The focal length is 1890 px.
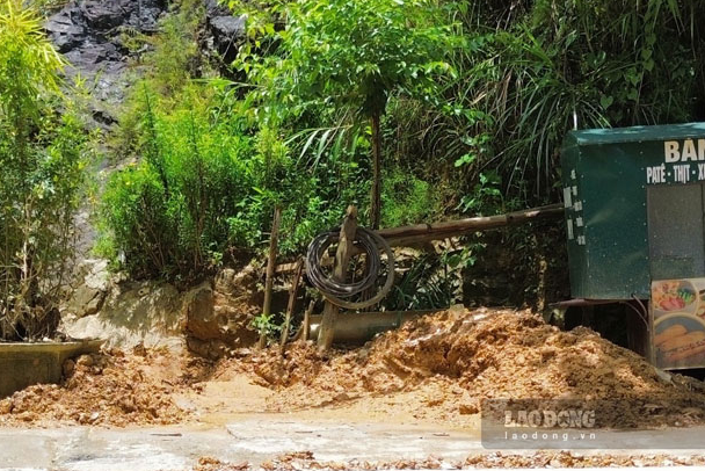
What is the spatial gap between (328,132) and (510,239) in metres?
2.35

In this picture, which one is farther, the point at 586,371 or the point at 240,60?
the point at 240,60

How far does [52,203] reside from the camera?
15.1m

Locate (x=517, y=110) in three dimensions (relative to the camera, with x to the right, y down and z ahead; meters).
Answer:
(1.78, -1.34, 20.33)

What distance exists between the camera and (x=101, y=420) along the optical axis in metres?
13.1

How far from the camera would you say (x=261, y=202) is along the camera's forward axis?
19.4 meters

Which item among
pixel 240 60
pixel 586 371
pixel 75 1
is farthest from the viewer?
pixel 75 1

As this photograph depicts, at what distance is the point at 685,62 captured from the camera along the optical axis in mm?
19243

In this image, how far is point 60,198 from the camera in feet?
49.7

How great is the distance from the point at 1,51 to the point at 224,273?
504 cm

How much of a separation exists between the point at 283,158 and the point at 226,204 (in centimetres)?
80

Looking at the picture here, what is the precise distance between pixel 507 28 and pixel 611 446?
36.4 ft

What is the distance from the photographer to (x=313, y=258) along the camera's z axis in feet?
56.5

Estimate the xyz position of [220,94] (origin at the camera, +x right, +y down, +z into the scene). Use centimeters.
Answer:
(-152, -163, 2182)

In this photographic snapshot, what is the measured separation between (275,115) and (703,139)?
13.0ft

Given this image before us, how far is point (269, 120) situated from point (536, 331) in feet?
12.3

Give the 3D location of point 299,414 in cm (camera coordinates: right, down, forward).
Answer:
(-40, 136, 1436)

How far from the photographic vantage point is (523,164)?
2018cm

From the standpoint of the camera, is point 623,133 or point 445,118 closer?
point 623,133

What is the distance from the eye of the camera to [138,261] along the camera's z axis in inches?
786

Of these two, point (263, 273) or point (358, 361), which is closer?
point (358, 361)

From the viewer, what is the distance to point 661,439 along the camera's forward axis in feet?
38.9

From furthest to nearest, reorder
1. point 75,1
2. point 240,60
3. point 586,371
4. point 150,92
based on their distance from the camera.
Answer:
point 75,1, point 150,92, point 240,60, point 586,371
